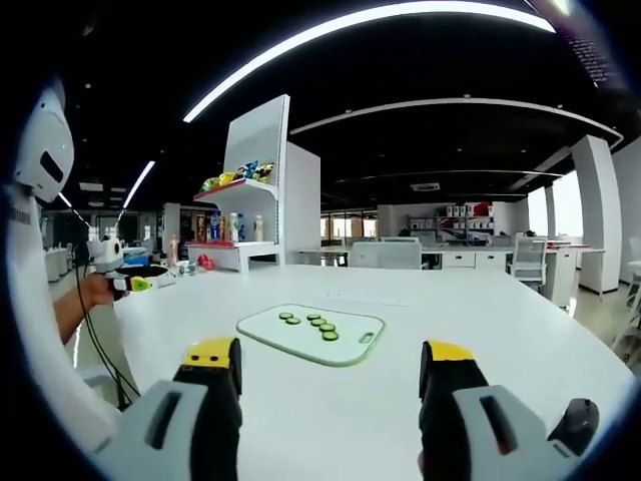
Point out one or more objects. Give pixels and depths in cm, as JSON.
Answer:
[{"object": "pale green rectangular cutting board", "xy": [353, 347], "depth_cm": 32.7}]

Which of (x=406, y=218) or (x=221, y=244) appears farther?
(x=406, y=218)

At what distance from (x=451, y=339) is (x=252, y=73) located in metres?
2.537

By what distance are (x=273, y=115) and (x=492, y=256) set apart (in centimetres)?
262.8

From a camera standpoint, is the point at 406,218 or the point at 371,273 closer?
the point at 371,273

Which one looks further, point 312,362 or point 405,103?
point 405,103

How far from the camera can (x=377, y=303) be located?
1.897 feet

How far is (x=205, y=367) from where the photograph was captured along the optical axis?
0.070m

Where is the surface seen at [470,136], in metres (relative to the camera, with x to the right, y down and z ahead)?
(2.508, -1.924, 2.931)

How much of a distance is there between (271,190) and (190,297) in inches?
36.28

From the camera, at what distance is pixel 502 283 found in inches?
24.72

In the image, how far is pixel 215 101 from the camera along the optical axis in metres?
1.897

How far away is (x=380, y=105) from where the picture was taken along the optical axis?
8.337 ft

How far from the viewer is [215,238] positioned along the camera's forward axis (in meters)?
1.249

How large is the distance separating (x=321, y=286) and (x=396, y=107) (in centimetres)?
284.7

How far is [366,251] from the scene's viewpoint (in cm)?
133.1

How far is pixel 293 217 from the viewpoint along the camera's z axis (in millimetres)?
3220

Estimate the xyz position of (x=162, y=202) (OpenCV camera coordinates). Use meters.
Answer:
(-5.605, -1.270, 5.176)
